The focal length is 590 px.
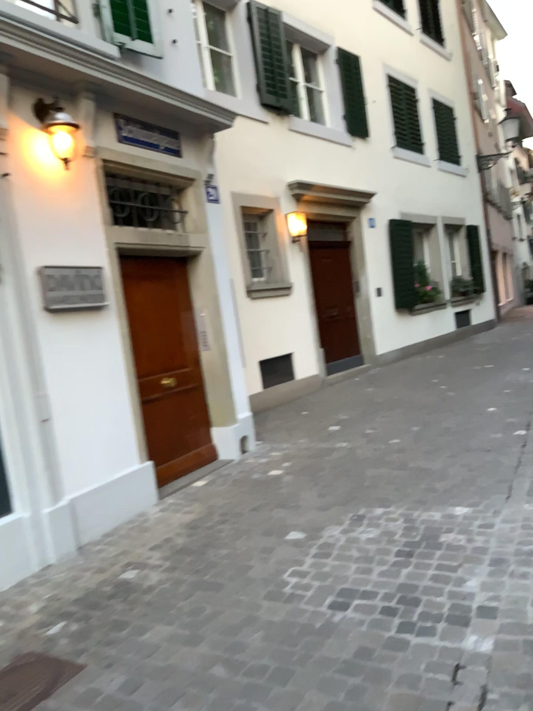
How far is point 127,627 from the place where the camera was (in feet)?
8.73

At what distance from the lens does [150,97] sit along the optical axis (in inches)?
171

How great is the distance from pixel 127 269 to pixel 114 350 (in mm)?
801

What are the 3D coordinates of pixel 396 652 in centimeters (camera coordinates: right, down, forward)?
(50, 115, 224)

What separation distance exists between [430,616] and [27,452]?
7.82 feet

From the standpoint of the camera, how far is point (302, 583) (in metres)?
2.86

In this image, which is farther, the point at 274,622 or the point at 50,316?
the point at 50,316

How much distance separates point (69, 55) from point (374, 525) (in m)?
3.41

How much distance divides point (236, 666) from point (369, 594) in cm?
72

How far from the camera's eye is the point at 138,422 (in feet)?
14.9

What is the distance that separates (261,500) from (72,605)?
4.96 ft

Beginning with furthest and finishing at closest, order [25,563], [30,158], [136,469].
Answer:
[136,469] → [30,158] → [25,563]

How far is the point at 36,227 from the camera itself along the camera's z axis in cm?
366

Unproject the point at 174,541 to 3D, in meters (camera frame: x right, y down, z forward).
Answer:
(-0.54, 1.16, 3.56)

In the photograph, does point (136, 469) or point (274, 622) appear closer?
point (274, 622)

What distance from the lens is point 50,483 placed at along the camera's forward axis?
3607mm

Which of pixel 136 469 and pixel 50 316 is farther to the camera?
pixel 136 469

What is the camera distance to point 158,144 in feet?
15.6

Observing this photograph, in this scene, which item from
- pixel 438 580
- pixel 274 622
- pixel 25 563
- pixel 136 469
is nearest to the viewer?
pixel 274 622

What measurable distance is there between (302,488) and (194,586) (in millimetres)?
1427

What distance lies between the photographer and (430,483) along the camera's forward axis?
4.04 m

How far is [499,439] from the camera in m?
4.82

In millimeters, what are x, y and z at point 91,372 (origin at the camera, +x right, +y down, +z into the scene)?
(-1167, 164, 3996)
